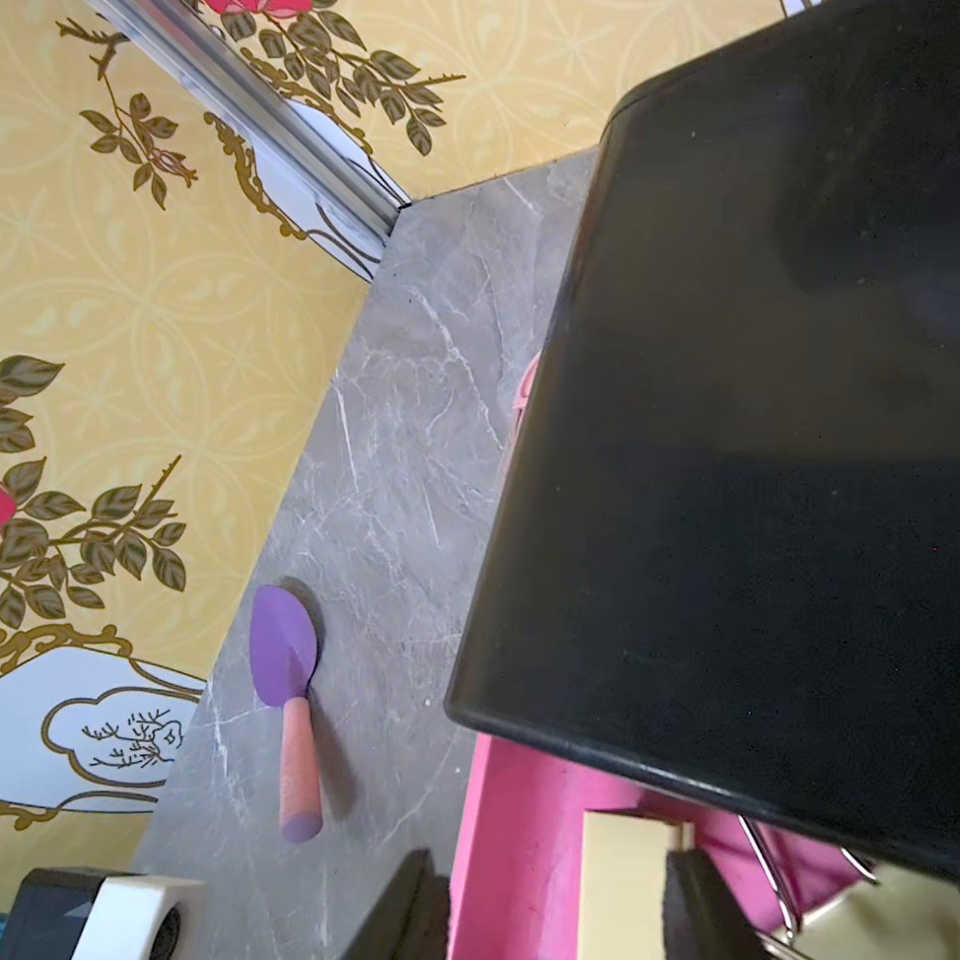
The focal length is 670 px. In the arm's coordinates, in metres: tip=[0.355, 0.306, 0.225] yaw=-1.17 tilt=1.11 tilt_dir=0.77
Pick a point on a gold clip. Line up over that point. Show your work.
Gold clip: pixel (620, 935)
Spot straight below the gripper: (666, 892)
Error right in the image ≈ -0.032 m
Error up in the image ≈ -0.007 m
Image right, in the arm's axes = (cos(yaw), sin(yaw)) = (cos(-1.17), sin(-1.17)) = (0.390, -0.921)
Image up, in the arm's axes = (-sin(yaw), cos(yaw)) = (0.921, 0.390)
Move = error right × image right + error up × image up = -0.032 × (0.390, -0.921) + (-0.007) × (0.921, 0.390) = (-0.019, 0.027) m
Target = tip + move = (0.355, 0.306) + (-0.019, 0.027) = (0.336, 0.333) m
Length of the move = √((-0.019)² + 0.027²) = 0.033 m
Lined up before moving (within 0.02 m)? 0.033 ≥ 0.02, so no
